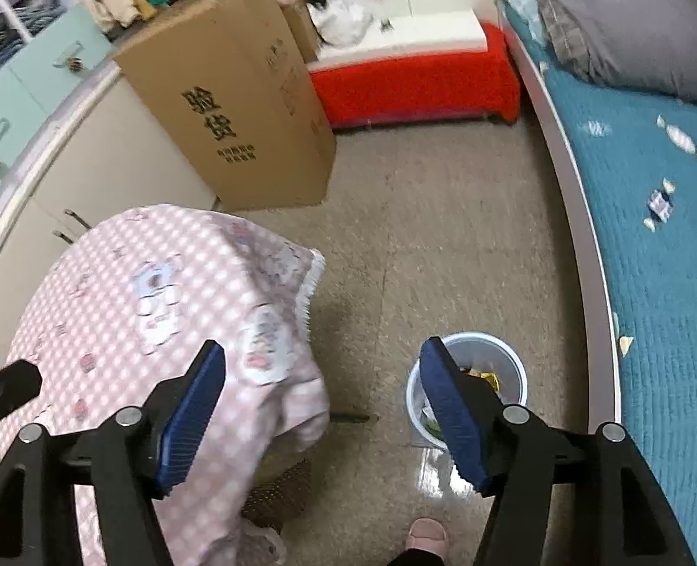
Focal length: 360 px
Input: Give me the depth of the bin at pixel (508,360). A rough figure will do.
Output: 698 mm
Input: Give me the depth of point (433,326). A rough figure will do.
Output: 1025 mm
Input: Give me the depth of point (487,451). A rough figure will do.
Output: 73 mm
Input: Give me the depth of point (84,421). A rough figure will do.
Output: 342 mm
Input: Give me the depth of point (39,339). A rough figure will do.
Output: 437 mm
